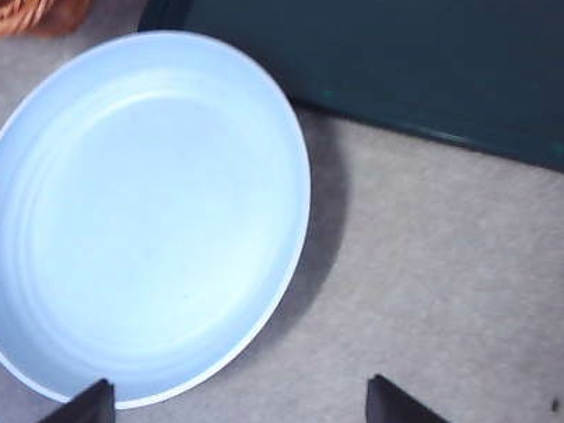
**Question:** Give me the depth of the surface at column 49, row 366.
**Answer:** About 31.4 cm.

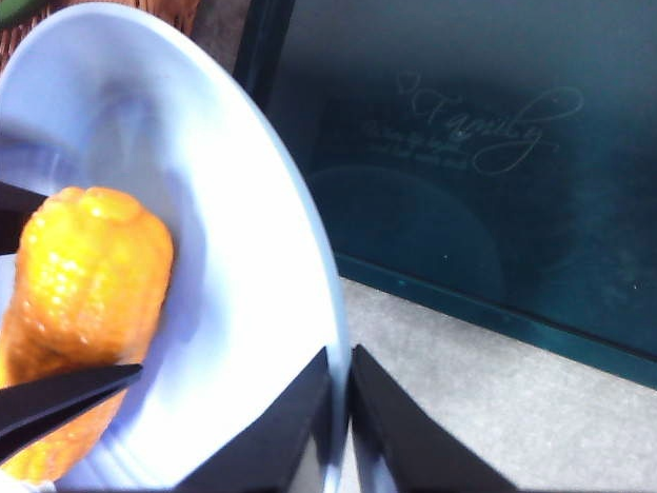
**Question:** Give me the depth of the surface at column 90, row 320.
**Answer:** About 15.1 cm.

